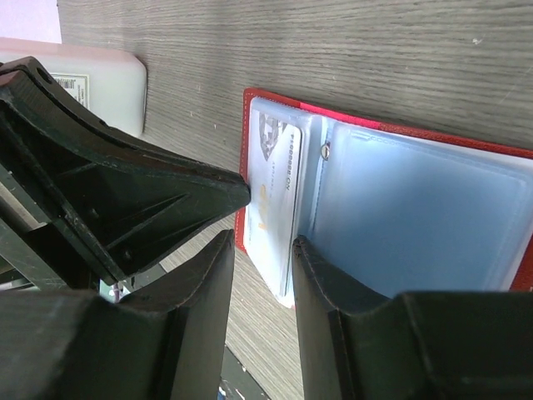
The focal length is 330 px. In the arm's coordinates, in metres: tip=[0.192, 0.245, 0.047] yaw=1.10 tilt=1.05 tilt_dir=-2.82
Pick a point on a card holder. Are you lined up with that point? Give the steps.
Card holder: pixel (415, 214)
Spot straight below the gripper: (286, 232)
Error right in the image ~ 0.060 m
Error up in the image ~ 0.021 m
Image right, in the arm's axes = (cos(yaw), sin(yaw)) = (cos(1.10), sin(1.10)) = (0.454, 0.891)
Image up, in the arm's axes = (-sin(yaw), cos(yaw)) = (-0.891, 0.454)
Move = error right * image right + error up * image up = 0.060 * (0.454, 0.891) + 0.021 * (-0.891, 0.454) = (0.009, 0.063) m
Target = tip + move = (0.192, 0.245) + (0.009, 0.063) = (0.201, 0.308) m
Distance to move = sqrt(0.009**2 + 0.063**2) = 0.064 m
Lined up (within 0.02 m)? 0.064 >= 0.02, so no
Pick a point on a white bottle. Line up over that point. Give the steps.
White bottle: pixel (104, 78)
Spot straight below the gripper: (286, 232)
Error right in the image ~ -0.202 m
Error up in the image ~ 0.090 m
Image right, in the arm's axes = (cos(yaw), sin(yaw)) = (cos(1.10), sin(1.10)) = (0.454, 0.891)
Image up, in the arm's axes = (-sin(yaw), cos(yaw)) = (-0.891, 0.454)
Move = error right * image right + error up * image up = -0.202 * (0.454, 0.891) + 0.090 * (-0.891, 0.454) = (-0.172, -0.139) m
Target = tip + move = (0.192, 0.245) + (-0.172, -0.139) = (0.020, 0.106) m
Distance to move = sqrt((-0.172)**2 + (-0.139)**2) = 0.221 m
Lined up to begin with (within 0.02 m)? 0.221 >= 0.02, so no
